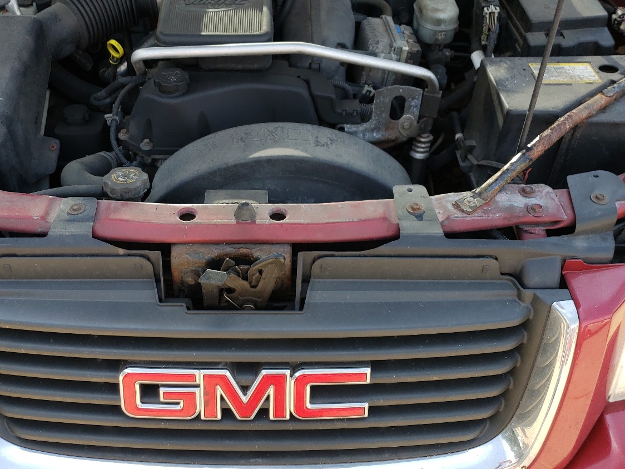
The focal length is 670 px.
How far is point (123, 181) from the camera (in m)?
0.977
